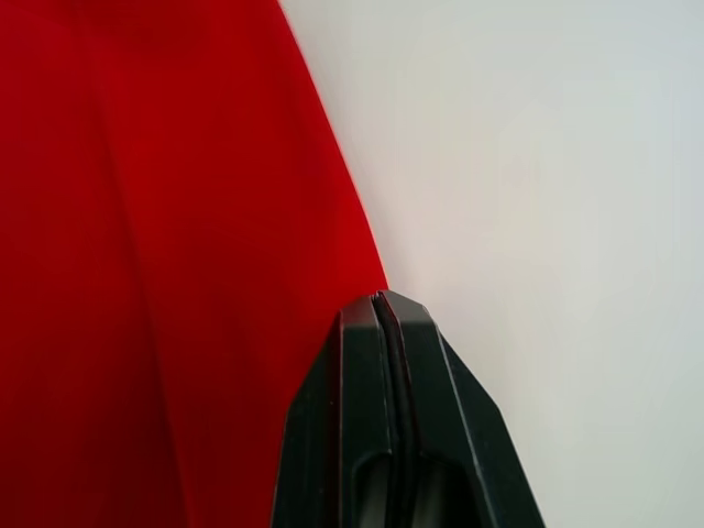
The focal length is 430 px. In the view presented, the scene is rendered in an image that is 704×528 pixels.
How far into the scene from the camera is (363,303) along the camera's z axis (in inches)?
3.31

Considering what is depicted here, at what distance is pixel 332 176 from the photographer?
11.9 centimetres

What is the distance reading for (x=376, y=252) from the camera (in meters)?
0.116

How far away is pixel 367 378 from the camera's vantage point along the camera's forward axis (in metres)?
0.063

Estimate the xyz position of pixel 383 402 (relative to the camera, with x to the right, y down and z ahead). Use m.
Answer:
(0.005, 0.020, 0.061)

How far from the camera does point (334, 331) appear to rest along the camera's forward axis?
73 mm

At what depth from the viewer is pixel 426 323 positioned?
0.072m

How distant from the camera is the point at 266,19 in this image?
0.433ft

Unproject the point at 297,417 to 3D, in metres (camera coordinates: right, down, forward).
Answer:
(-0.008, 0.023, 0.062)

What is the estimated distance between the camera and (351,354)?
0.066 m

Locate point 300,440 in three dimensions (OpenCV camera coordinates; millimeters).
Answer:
(-7, 25, 59)

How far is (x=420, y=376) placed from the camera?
0.206 ft
